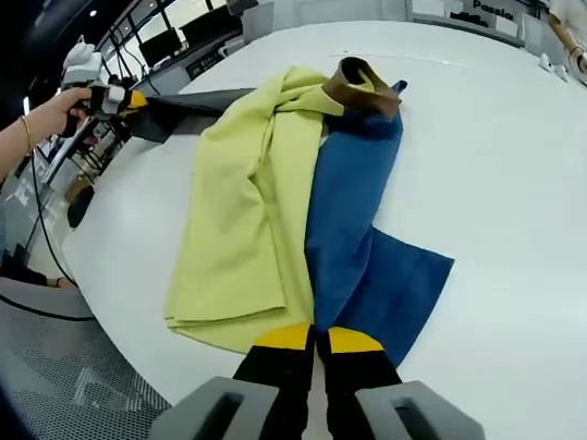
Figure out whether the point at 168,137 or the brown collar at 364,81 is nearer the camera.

the brown collar at 364,81

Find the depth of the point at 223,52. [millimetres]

1754 mm

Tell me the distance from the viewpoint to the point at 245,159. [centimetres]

19.0 cm

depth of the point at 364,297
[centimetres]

11.9 cm

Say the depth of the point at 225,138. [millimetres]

215 mm

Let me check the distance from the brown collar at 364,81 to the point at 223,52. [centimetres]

230.3 cm

